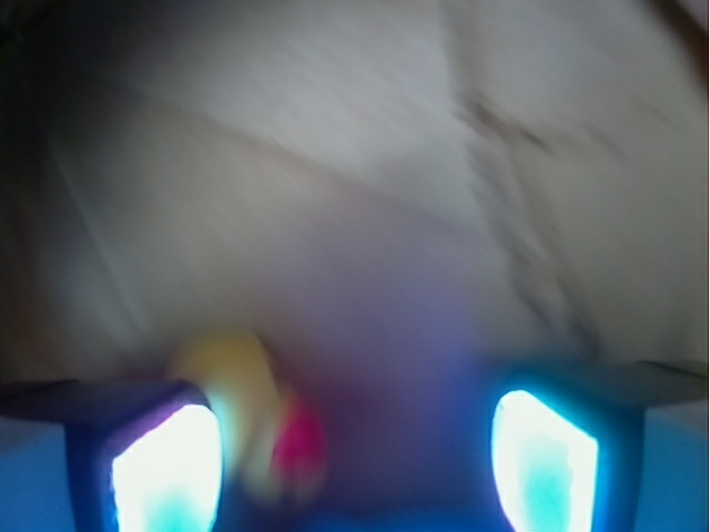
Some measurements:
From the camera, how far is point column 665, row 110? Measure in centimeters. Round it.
6 centimeters
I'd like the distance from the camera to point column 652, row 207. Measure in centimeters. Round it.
7 centimeters
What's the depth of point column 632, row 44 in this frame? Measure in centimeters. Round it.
6 centimeters
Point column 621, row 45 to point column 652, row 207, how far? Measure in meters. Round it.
0.03 meters
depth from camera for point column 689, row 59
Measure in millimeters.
61 millimeters
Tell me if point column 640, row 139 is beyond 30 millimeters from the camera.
Yes
